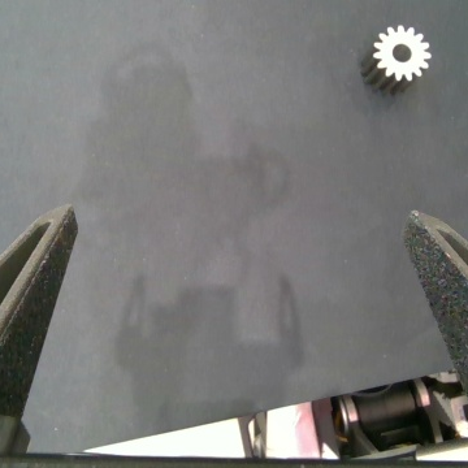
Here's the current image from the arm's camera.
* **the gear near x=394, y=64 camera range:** 30.7cm
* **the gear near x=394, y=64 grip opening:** 4.2cm
